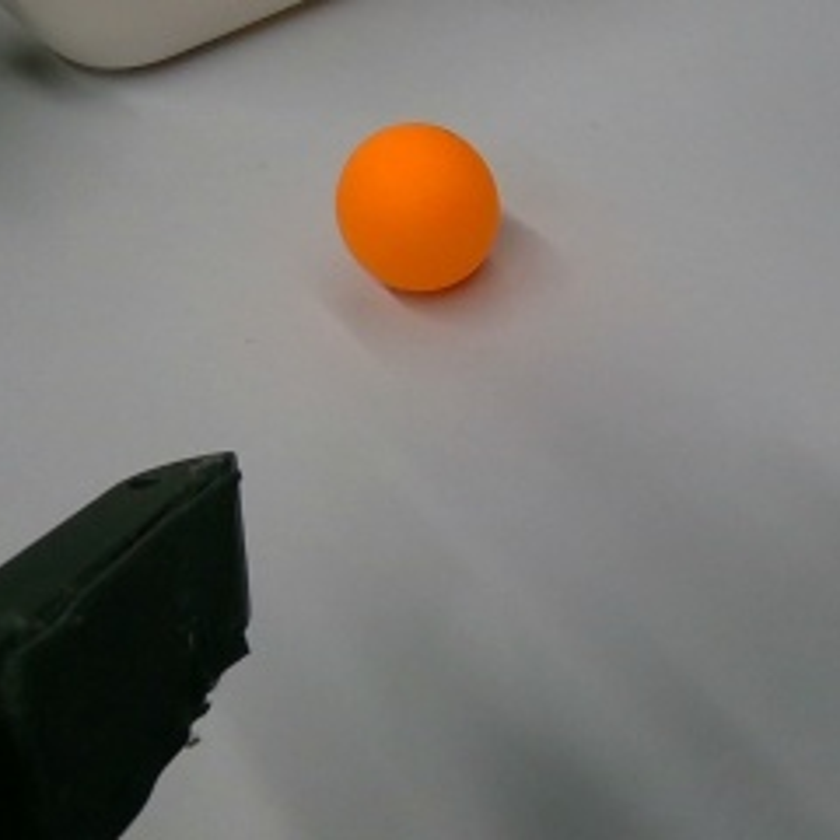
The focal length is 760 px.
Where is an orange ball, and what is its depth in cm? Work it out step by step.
Position in the image: (418, 187)
Endpoints: (418, 124), (418, 292)
Size in pixels = 292 − 124 = 168 px
True size ≈ 3.9 cm
Distance = focal length × true size ÷ size in pixels = 760 × 3.9 ÷ 168 = 17.6 cm
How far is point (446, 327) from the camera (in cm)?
19.3
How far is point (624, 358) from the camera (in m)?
0.184
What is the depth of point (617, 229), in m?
0.212
